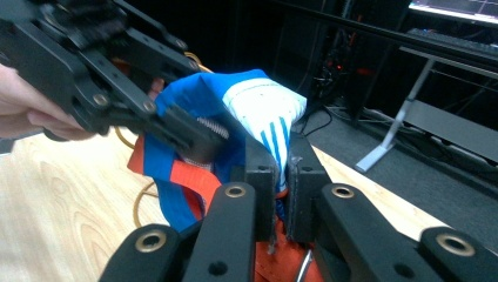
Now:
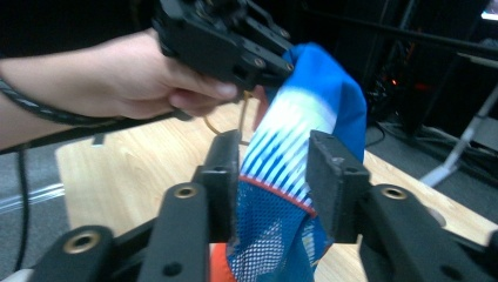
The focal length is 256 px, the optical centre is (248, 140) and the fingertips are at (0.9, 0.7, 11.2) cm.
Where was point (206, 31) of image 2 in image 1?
[39, 45]
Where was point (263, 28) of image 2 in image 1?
[150, 41]
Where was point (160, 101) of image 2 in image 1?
[20, 117]
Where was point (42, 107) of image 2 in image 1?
out of view
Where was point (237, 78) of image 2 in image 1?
[77, 113]
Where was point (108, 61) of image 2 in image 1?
out of view
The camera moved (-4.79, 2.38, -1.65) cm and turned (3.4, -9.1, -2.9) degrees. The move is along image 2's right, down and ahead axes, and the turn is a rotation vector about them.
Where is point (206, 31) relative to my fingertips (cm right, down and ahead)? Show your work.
In image 1: (39, 45)
Lens distortion: small
Corrected for the turn = (39, 45) rotated by (-3.4, 9.1, 2.9) degrees = (106, 62)
Disparity in x = 106 - 206 = -100 px
Pixels from centre = 106 - 248 = -142 px
Depth = (focal length · move right - pixels from centre · move ahead) / disparity = (256 · (-4.79) - (-142) · (-1.65)) / (-100) = (-1226.24 - 234.3) / (-100) = -1460.54 / (-100) = 14.6 cm
Right of the camera = (x - centre x) · depth / focal length = (206 - 248) · 14.6 / 256 = -2.4 cm
Down from the camera = (y - centre y) · depth / focal length = (31 - 140) · 14.6 / 256 = -6.2 cm
Offset = (right, down, depth) - fingertips = (-2.4, -6.2, 14.6) - (0.9, 0.7, 11.2) = (-3.3, -6.9, 3.4) cm
Between the fingers? no
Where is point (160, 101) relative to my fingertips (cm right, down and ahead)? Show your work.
In image 1: (20, 117)
Lens distortion: small
Corrected for the turn = (20, 117) rotated by (-3.4, 9.1, 2.9) degrees = (86, 125)
Disparity in x = 86 - 160 = -74 px
Pixels from centre = 86 - 248 = -162 px
Depth = (focal length · move right - pixels from centre · move ahead) / disparity = (256 · (-4.79) - (-162) · (-1.65)) / (-74) = (-1226.24 - 267.3) / (-74) = -1493.54 / (-74) = 20.2 cm
Right of the camera = (x - centre x) · depth / focal length = (160 - 248) · 20.2 / 256 = -6.9 cm
Down from the camera = (y - centre y) · depth / focal length = (101 - 140) · 20.2 / 256 = -3.1 cm
Offset = (right, down, depth) - fingertips = (-6.9, -3.1, 20.2) - (0.9, 0.7, 11.2) = (-7.8, -3.8, 9.0) cm
Between the fingers? no
